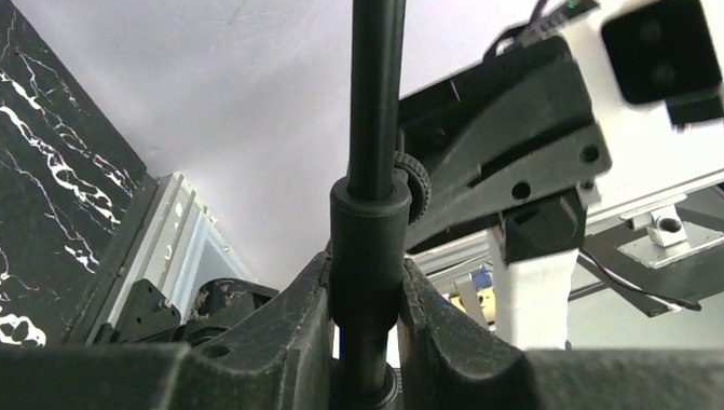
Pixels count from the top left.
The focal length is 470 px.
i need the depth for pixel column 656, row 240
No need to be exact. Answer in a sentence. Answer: Pixel column 656, row 240 lies at roughly 71 centimeters from the camera.
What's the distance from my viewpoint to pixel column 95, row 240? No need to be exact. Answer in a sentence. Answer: The distance from the camera to pixel column 95, row 240 comes out to 45 centimeters.
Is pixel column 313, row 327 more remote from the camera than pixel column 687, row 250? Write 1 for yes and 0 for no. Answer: 0
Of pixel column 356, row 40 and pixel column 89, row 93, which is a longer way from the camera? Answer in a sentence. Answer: When pixel column 356, row 40 and pixel column 89, row 93 are compared by camera distance, the farther is pixel column 89, row 93.
